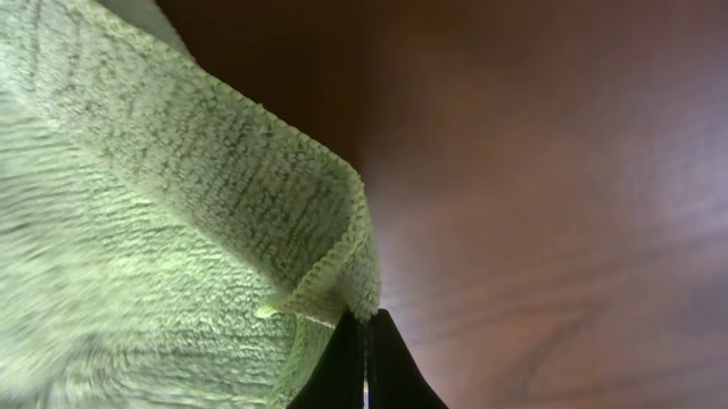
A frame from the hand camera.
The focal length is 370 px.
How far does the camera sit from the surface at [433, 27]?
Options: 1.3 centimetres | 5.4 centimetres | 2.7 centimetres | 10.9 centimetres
10.9 centimetres
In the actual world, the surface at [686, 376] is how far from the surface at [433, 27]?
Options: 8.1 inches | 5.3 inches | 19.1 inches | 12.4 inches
8.1 inches
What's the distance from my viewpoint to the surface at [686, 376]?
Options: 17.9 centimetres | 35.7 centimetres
17.9 centimetres
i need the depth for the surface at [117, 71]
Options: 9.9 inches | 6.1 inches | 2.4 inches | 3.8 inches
3.8 inches
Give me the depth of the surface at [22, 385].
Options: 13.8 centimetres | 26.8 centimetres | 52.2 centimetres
13.8 centimetres
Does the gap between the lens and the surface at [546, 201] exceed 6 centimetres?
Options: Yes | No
Yes
